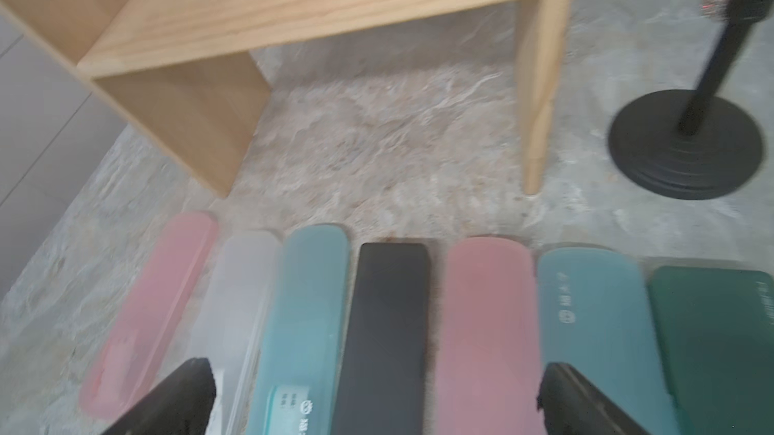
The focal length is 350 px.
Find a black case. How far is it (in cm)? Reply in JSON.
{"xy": [377, 420], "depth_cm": 27.4}
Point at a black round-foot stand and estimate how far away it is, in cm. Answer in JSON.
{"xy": [704, 165], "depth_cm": 29.9}
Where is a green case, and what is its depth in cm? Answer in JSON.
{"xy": [741, 382], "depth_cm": 22.0}
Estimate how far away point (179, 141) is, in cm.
40.9
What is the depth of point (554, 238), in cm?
32.2
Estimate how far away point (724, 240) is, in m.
0.28
